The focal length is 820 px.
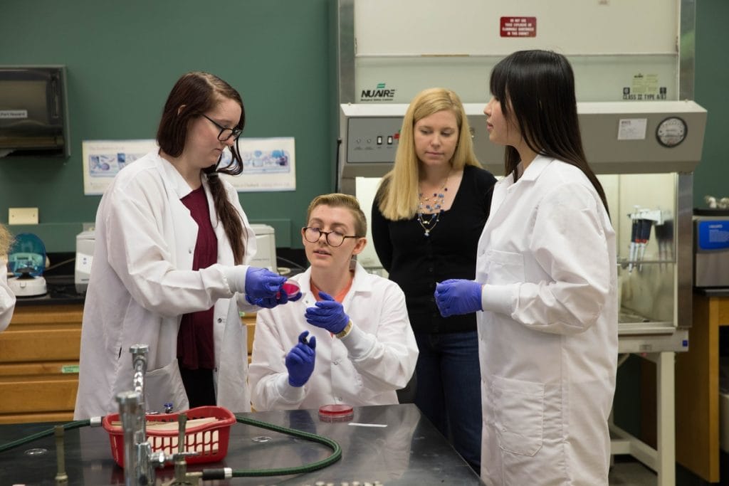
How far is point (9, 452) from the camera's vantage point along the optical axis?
1.49 meters

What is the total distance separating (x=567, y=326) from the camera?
1.66 m

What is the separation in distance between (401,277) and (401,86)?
929mm

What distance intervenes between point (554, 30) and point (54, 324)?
7.58 ft

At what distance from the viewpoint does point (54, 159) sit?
149 inches

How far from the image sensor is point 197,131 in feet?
6.59

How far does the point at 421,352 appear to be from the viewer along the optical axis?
2480mm

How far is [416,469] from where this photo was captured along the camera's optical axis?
4.55 feet

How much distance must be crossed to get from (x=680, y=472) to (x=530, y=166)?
8.07 ft

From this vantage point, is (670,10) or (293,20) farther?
(293,20)

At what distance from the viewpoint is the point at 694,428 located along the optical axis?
3.44m

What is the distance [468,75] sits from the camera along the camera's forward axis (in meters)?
3.17

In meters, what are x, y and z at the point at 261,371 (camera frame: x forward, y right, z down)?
(2.02, -0.25, 0.32)

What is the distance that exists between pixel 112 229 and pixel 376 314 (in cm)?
69

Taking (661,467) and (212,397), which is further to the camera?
(661,467)

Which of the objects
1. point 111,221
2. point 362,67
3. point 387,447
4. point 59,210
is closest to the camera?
point 387,447

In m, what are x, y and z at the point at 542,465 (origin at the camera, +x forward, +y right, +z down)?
(1.69, 0.37, 0.46)

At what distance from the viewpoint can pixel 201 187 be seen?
2129 millimetres

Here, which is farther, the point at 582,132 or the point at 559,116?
the point at 582,132

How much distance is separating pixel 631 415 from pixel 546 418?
257cm

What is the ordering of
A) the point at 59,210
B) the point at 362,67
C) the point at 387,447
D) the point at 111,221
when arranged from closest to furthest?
the point at 387,447 < the point at 111,221 < the point at 362,67 < the point at 59,210

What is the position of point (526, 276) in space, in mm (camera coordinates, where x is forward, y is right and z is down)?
(1747, 347, 72)

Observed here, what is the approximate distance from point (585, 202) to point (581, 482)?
0.58 m
